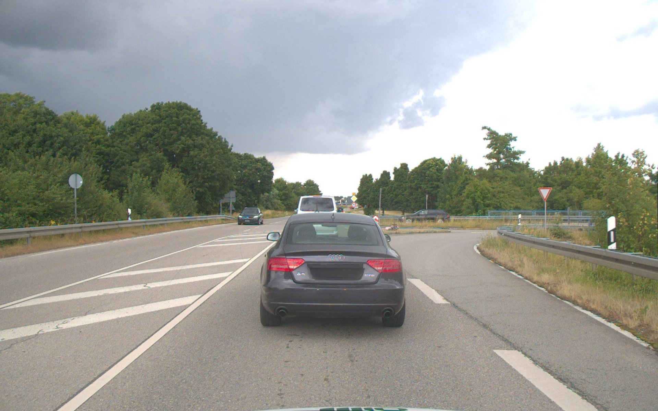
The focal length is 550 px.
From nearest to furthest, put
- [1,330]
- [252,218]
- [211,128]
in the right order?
[1,330], [252,218], [211,128]

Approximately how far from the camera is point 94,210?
90.0 feet

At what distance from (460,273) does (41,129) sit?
44.7 metres

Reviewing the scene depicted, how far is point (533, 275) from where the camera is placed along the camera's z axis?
39.1 feet

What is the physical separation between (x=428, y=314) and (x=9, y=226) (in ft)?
57.7

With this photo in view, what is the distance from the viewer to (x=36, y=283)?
10.7m

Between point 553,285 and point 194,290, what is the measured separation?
6.56 meters

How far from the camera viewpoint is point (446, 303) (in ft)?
29.1

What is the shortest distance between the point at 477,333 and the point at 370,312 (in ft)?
4.91

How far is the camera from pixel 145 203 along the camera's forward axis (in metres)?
36.8

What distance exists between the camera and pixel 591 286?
31.1 ft

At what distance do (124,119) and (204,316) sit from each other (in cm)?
5930

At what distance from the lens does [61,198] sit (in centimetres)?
2300

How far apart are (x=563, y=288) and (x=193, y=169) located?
51002mm

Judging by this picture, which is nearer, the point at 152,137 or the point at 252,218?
the point at 252,218

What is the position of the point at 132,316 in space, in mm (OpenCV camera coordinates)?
(-2775, 1497, 7596)

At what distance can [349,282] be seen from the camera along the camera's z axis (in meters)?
6.02

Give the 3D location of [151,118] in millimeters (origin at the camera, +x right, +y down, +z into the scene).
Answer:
(-19454, -8478, 59024)

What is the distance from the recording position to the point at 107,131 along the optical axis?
61318mm

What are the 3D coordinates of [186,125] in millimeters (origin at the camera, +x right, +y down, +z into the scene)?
(-15348, -7555, 57493)

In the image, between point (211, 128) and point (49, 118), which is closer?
point (49, 118)

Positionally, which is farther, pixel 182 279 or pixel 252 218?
pixel 252 218

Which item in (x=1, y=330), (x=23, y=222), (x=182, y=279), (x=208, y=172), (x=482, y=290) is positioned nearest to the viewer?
(x=1, y=330)
